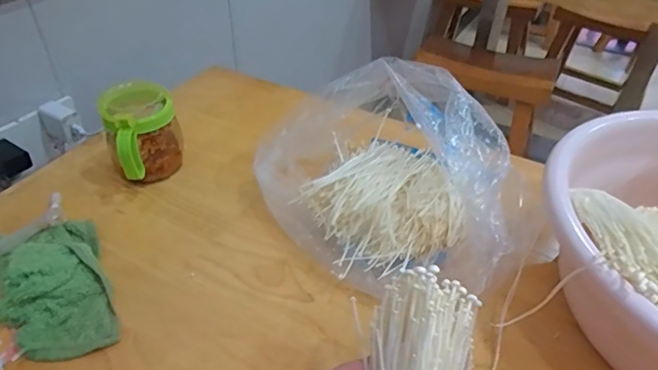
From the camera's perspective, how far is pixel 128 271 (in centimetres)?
48.2

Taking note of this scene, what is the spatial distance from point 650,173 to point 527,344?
0.249m

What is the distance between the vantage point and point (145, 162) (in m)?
0.569

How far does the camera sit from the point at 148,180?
586 millimetres

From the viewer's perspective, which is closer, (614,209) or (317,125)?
(614,209)

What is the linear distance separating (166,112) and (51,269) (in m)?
0.207

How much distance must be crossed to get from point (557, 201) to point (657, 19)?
1.244m

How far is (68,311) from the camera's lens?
17.37 inches

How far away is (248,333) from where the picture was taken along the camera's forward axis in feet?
1.436

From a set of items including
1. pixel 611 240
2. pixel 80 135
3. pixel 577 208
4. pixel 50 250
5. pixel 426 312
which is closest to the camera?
pixel 426 312

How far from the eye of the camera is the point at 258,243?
20.64 inches

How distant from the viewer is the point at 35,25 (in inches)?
25.79

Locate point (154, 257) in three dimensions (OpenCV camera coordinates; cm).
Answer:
(-17.5, 7.3, 49.1)

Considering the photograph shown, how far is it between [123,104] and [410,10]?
181.5 cm

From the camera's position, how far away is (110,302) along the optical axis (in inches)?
17.93

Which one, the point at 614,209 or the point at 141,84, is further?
the point at 141,84

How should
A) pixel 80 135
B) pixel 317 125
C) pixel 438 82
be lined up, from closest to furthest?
pixel 438 82 < pixel 317 125 < pixel 80 135

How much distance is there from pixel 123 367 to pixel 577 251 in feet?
1.219

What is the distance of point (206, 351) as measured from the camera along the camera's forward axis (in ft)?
1.378

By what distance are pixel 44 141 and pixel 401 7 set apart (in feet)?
5.600

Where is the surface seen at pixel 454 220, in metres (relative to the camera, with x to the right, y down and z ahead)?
(0.129, 0.037, 0.499)

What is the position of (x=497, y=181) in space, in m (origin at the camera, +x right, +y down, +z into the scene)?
(0.154, -0.004, 0.444)

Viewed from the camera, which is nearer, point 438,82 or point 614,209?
point 614,209
